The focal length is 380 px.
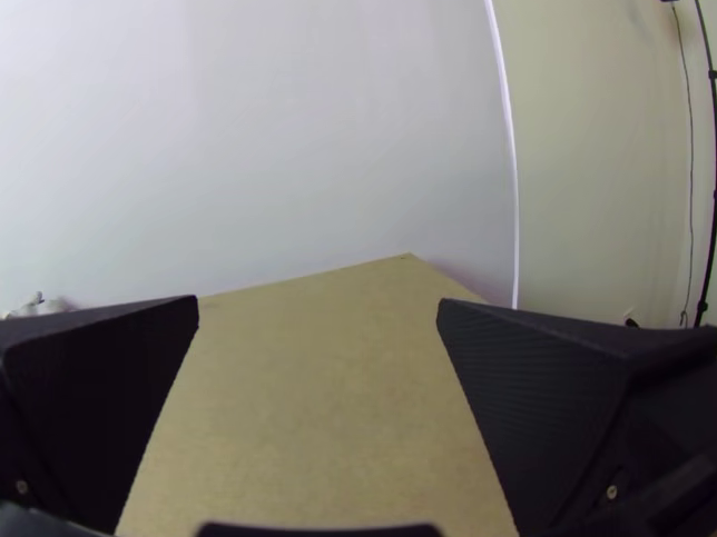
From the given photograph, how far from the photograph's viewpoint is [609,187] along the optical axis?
817 millimetres

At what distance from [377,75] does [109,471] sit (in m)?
0.62

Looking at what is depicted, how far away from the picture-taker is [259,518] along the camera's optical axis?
0.19 metres

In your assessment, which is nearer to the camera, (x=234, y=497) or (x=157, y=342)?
(x=157, y=342)

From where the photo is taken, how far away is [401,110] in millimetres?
594

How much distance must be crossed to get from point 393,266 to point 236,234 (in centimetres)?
24.2

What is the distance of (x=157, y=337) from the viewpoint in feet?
0.27

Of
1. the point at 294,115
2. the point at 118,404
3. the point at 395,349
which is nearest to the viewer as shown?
the point at 118,404

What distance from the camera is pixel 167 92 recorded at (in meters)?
0.47

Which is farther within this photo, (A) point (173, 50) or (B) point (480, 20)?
(B) point (480, 20)

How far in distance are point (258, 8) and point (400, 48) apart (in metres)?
0.24

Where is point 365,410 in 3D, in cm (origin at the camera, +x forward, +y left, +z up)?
(28.6, -0.7, -11.2)

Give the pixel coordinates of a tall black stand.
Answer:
(716, 179)

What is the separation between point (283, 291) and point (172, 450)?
306 millimetres

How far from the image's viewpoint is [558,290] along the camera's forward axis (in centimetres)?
84.1

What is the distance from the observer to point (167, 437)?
26.1cm

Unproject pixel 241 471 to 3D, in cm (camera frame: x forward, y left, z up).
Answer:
(23.2, 7.6, -14.6)

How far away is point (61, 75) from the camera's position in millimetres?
395
